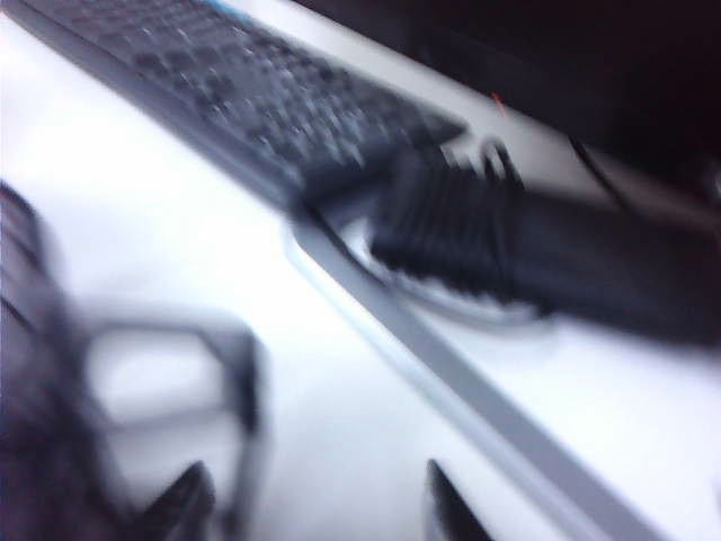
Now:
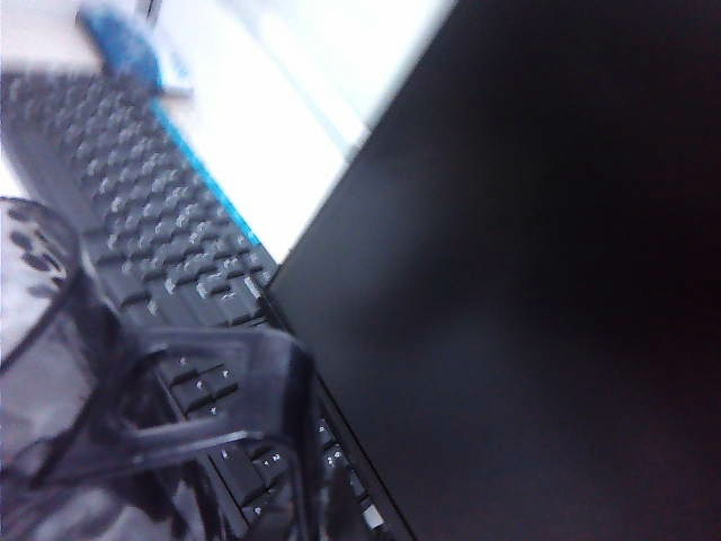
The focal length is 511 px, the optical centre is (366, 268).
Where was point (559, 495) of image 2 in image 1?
out of view
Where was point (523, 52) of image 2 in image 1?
out of view
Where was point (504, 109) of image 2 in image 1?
out of view
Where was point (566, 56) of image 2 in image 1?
out of view
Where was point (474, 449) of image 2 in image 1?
out of view
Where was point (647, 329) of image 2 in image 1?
out of view
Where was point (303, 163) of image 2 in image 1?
out of view
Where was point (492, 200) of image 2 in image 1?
out of view
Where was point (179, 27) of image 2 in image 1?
out of view
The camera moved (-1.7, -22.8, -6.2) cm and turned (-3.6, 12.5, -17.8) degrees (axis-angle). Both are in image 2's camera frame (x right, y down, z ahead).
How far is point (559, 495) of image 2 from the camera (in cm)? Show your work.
Same point in image 1: out of view, so can't triangulate
Depth by eye ~ 18.8 cm
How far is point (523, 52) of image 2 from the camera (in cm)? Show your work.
Same point in image 1: out of view, so can't triangulate
Depth by eye ~ 16.9 cm
